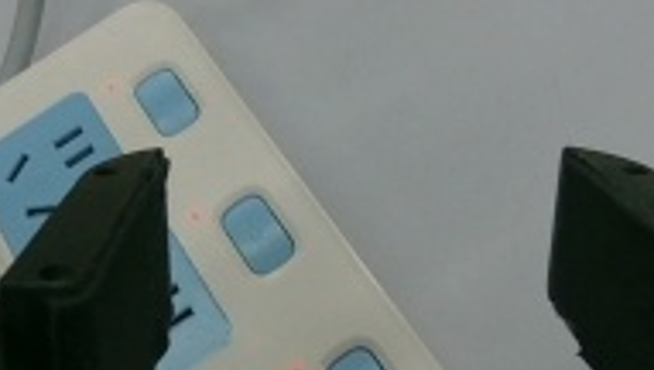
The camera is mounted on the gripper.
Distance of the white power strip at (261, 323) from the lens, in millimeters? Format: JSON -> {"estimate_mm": 163}
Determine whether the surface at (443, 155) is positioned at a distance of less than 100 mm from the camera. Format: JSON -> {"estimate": false}
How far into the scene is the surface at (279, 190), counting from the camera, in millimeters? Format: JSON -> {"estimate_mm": 173}
